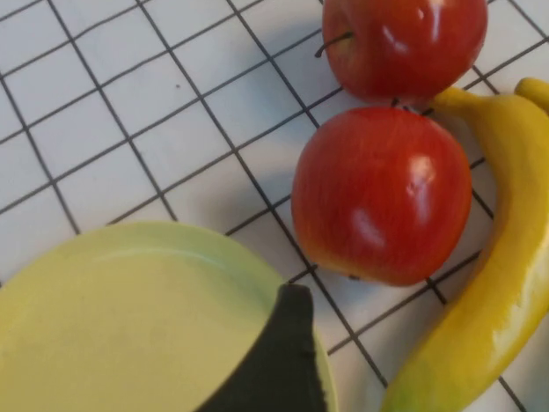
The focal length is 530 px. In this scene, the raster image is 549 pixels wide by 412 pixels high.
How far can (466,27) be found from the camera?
0.24 meters

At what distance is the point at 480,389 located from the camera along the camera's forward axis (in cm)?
21.4

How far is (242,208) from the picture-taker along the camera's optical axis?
0.951 feet

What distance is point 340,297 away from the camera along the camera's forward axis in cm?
27.1

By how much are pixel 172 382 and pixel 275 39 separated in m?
0.20

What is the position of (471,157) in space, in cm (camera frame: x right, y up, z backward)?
(10.5, 2.6, -28.8)

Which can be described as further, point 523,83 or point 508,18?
point 508,18

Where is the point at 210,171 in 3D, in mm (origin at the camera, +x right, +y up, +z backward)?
(-36, 20, -299)

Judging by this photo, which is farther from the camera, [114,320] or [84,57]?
[84,57]

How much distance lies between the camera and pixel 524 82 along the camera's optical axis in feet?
0.92

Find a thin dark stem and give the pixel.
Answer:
(331,42)

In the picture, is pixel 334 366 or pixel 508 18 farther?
pixel 508 18

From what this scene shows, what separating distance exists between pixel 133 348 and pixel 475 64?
0.794 feet

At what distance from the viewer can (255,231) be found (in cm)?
28.5

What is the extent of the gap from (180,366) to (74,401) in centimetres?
5.4

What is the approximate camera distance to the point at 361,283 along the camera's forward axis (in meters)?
0.27

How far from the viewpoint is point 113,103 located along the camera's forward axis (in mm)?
320

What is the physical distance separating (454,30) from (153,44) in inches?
7.13
